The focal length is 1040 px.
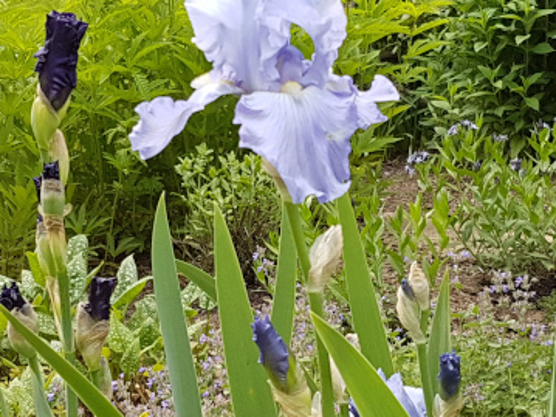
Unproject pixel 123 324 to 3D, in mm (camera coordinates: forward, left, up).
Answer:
(2936, 434, -328)

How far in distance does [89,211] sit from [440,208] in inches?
56.4

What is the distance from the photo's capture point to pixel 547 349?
2.52 meters

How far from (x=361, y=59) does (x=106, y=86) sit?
3.25 feet

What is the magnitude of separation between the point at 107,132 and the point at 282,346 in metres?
2.76

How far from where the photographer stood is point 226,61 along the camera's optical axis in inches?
36.0

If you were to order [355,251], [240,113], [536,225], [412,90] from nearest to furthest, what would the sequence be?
1. [240,113]
2. [355,251]
3. [536,225]
4. [412,90]

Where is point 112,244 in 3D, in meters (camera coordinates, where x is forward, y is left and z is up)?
(3.82, 0.60, -0.13)

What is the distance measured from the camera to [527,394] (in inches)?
88.7

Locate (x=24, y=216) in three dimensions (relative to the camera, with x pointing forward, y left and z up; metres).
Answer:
(3.42, 0.82, -0.03)

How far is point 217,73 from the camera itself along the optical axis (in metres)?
0.94

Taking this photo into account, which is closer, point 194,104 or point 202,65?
point 194,104

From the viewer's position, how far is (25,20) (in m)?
3.49

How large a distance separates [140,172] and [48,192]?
114 inches

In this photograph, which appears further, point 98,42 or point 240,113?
point 98,42

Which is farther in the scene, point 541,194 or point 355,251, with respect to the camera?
point 541,194

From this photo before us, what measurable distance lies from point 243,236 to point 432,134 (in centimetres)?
188

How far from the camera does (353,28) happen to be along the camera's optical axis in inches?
152

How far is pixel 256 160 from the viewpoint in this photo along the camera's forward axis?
129 inches

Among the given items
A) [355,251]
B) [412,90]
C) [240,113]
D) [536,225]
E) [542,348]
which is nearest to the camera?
[240,113]

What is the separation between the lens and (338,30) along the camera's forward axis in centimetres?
97

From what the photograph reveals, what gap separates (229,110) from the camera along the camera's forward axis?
4.00m

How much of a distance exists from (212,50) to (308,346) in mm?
1722
